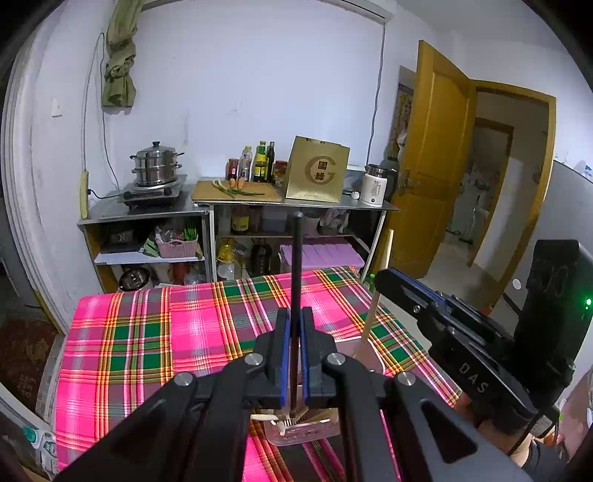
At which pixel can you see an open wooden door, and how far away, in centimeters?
(434, 159), 129.8 centimeters

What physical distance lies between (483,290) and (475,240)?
1630 millimetres

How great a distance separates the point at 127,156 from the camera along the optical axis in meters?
1.058

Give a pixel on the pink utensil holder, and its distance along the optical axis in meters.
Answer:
[308,430], 0.226 meters

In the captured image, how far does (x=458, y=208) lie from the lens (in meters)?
2.877

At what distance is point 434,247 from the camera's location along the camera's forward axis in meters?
1.847

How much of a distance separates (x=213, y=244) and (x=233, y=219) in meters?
0.313

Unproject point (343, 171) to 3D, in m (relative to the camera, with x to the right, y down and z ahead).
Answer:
(0.258, -0.427, 1.101)

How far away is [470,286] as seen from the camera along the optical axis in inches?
77.97

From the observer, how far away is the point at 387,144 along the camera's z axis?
5.036 ft

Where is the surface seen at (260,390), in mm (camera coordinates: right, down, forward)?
(-11, 46, 67)

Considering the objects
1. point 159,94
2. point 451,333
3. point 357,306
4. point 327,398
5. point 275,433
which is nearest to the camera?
point 327,398

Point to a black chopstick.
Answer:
(295, 260)

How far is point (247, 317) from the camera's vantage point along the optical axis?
0.471 metres

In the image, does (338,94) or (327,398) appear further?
(338,94)

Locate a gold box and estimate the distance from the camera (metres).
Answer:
[317,174], 1.071 metres

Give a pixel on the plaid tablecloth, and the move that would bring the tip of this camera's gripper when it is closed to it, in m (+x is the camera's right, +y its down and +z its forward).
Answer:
(148, 334), offset (-0.291, 0.125, 0.244)

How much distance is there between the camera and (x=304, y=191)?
112.4 centimetres

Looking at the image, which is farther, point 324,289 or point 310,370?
point 324,289

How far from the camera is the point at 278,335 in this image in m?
0.093

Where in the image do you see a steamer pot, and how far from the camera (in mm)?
(156, 167), 921 mm

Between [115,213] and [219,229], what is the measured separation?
2.192 ft

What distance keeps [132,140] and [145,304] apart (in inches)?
47.56
